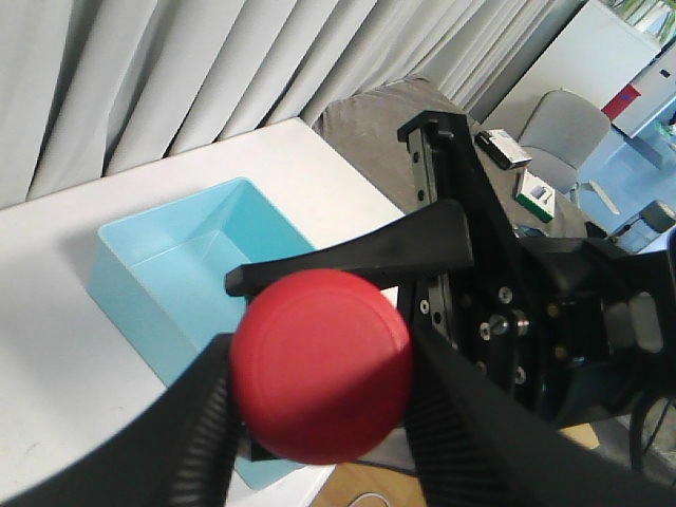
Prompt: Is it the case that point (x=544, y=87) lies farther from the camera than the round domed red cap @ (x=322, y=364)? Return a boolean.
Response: true

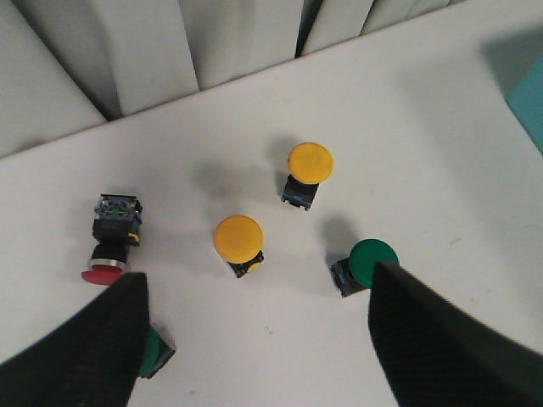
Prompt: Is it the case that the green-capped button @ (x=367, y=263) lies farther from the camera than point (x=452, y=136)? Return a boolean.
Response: false

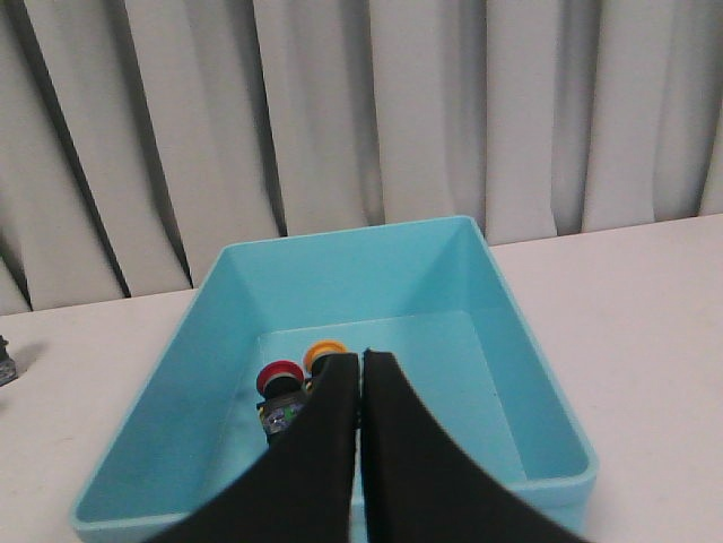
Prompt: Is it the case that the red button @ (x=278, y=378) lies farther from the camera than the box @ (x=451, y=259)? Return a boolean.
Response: false

